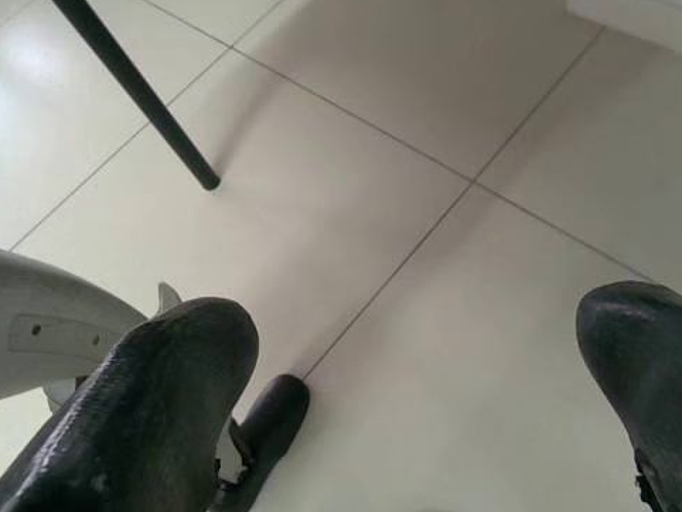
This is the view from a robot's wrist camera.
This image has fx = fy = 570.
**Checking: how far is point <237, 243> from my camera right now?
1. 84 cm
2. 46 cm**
1. 84 cm

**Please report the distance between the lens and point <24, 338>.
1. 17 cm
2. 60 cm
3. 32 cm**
3. 32 cm

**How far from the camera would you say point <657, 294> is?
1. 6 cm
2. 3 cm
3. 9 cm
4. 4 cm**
3. 9 cm

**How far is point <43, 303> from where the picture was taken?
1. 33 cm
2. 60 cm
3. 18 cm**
1. 33 cm

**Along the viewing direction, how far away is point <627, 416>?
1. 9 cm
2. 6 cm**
1. 9 cm

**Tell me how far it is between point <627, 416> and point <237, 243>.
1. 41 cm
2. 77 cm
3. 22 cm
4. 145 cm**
2. 77 cm

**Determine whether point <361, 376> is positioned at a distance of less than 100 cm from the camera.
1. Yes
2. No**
1. Yes

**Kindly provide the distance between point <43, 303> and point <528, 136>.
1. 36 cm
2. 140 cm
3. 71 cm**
3. 71 cm

